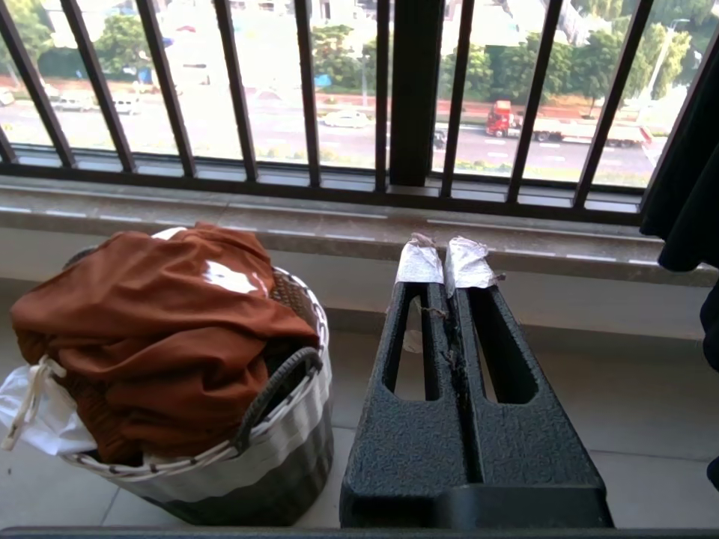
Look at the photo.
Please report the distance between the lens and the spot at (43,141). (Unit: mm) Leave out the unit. 1077
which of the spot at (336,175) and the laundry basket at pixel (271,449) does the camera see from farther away spot at (336,175)
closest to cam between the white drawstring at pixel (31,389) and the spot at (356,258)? white drawstring at pixel (31,389)
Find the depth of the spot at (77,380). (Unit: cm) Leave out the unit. 59.3
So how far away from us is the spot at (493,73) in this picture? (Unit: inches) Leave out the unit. 31.8
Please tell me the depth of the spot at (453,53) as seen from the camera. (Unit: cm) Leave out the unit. 80.0
